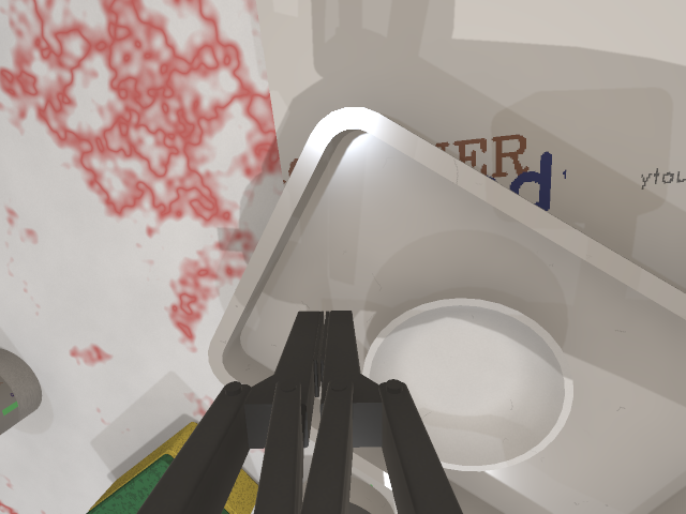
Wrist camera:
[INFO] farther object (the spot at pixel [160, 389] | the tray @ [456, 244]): spot at pixel [160, 389]
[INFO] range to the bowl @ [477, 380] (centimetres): 16.8
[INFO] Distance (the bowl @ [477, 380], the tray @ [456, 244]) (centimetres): 6.2
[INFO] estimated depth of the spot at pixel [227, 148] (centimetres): 17.0
